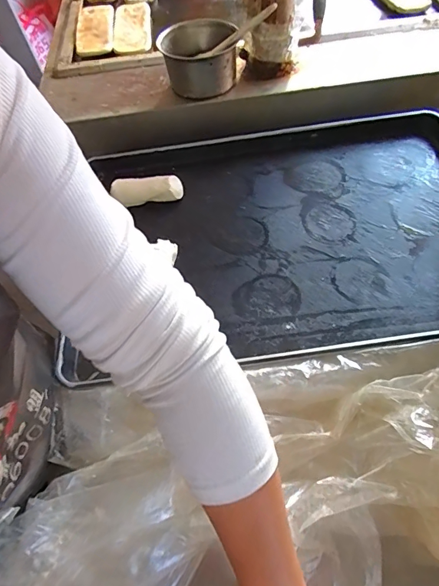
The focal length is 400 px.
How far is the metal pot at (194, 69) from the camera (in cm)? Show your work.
Opposite edges: (156, 47), (236, 47)
Real size ≈ 13.5 cm
Size in the image = 236 − 156 = 80 px
Distance from the camera = focal length × real size ÷ size in the image = 400 × 13.5 ÷ 80 = 67.5 cm
